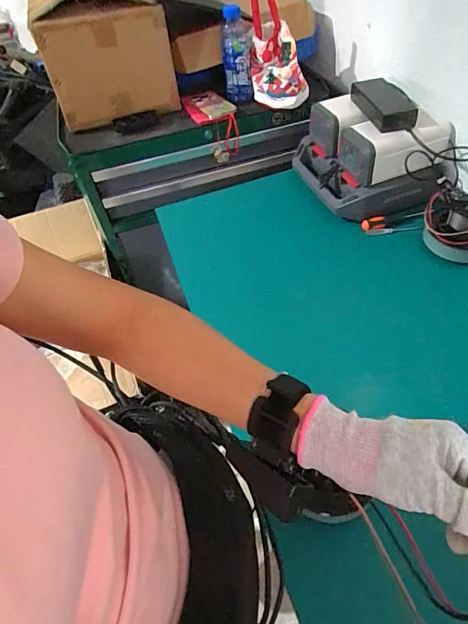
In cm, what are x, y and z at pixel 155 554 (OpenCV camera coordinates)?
(-5.6, 17.3, 30.8)

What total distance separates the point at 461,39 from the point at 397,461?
40.20 inches

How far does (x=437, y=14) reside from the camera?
0.796 m

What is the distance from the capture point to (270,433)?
11.72 inches

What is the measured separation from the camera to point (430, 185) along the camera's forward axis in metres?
0.770

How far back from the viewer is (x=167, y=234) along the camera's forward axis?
0.969 m

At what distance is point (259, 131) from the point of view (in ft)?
3.101

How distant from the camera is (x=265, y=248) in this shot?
0.977 meters

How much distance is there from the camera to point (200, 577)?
1.371 feet

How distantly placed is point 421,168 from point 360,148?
0.128 m

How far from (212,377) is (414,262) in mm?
642

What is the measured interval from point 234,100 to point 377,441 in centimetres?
93.5

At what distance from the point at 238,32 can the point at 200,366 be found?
85.5 cm

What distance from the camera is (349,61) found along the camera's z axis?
0.977 m

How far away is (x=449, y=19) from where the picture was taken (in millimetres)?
803

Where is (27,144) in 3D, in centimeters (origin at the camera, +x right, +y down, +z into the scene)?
(-77.0, -63.2, 146.3)

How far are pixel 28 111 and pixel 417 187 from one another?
139.5cm

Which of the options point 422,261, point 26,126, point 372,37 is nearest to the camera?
point 422,261

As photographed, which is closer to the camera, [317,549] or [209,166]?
[317,549]

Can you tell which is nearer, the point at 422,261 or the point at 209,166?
the point at 422,261

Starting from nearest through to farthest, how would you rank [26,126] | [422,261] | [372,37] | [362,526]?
[362,526]
[422,261]
[372,37]
[26,126]

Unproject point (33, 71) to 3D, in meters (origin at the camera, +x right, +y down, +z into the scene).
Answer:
(-0.936, -1.128, 1.793)

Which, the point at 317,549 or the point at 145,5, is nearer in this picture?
the point at 317,549
